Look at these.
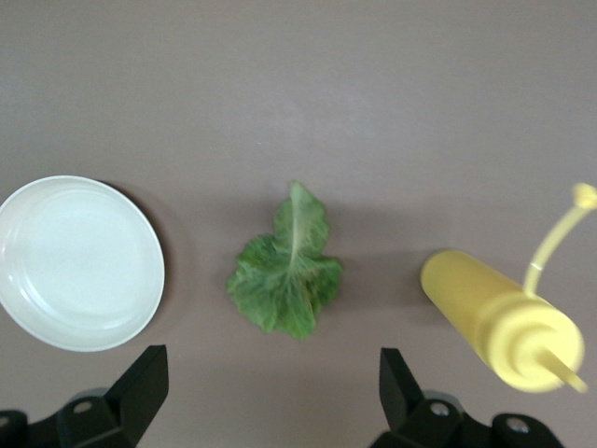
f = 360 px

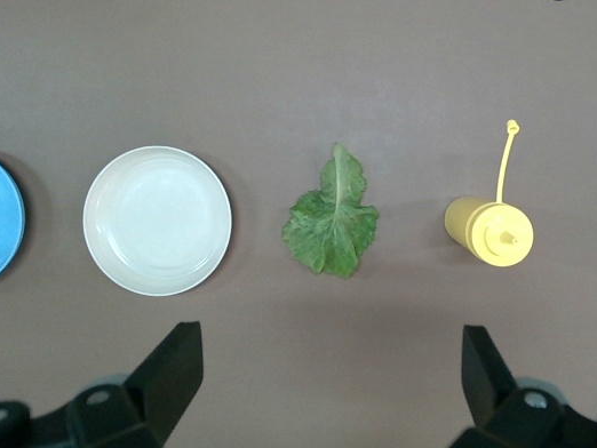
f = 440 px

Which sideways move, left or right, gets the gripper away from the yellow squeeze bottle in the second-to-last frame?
Left
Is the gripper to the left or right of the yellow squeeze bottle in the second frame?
Left
